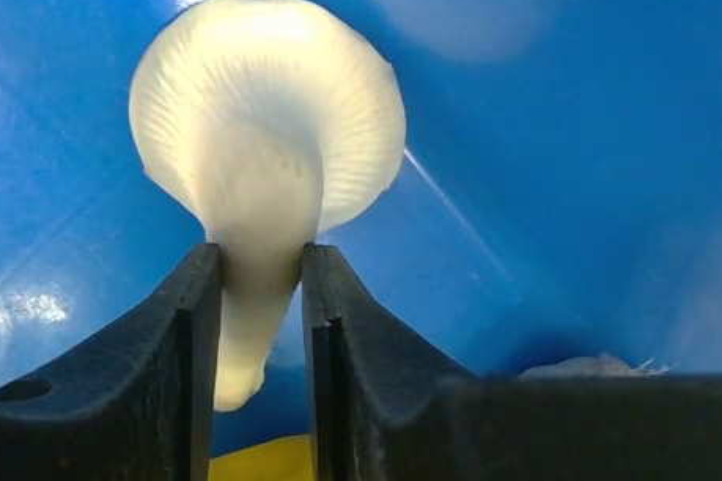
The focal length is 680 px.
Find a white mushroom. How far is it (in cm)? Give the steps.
Location: (265, 98)
Edge pixels: (191, 213), (403, 149)
Size in pixels = √((403 - 191)² + (213 - 149)²) = 221 px
Physical size ≈ 5.1 cm
Depth = focal length × physical size / size in pixels = 680 × 5.1 / 221 = 15.7 cm
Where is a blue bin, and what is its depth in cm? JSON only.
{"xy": [567, 247], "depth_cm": 16.9}
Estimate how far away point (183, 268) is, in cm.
12.5
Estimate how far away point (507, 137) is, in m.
0.15
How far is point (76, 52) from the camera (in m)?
0.16
